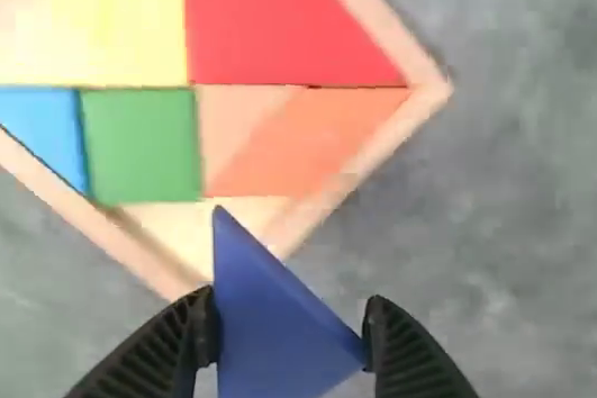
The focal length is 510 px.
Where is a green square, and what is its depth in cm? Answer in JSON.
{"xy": [138, 130], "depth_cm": 16.1}
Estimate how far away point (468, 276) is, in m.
0.193
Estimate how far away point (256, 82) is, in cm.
15.9
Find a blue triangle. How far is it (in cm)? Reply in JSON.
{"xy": [38, 115], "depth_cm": 15.9}
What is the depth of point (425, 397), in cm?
9.2
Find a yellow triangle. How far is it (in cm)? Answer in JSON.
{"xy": [99, 21], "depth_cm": 15.2}
